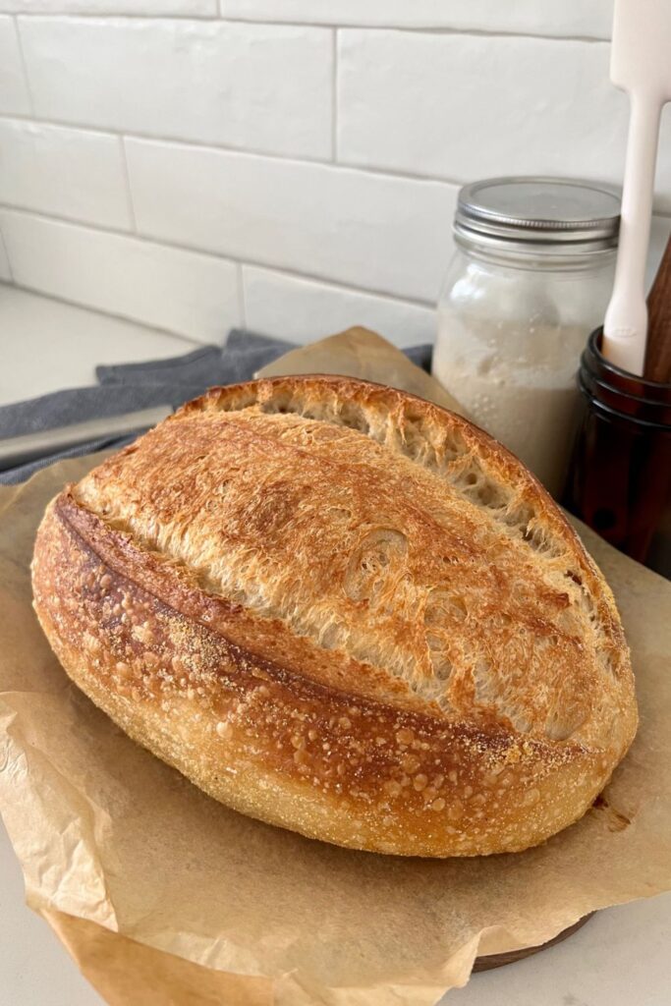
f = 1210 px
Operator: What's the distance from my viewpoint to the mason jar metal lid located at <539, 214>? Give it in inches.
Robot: ~23.6 inches
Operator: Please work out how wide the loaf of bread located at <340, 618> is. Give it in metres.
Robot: ~0.184 metres
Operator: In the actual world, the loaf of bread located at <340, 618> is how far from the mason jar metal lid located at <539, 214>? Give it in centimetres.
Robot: ~23.8 centimetres
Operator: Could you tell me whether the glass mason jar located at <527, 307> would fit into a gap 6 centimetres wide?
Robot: no
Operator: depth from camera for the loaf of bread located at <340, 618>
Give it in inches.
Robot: ~19.5 inches
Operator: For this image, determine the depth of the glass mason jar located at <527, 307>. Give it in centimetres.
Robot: ~62.5 centimetres
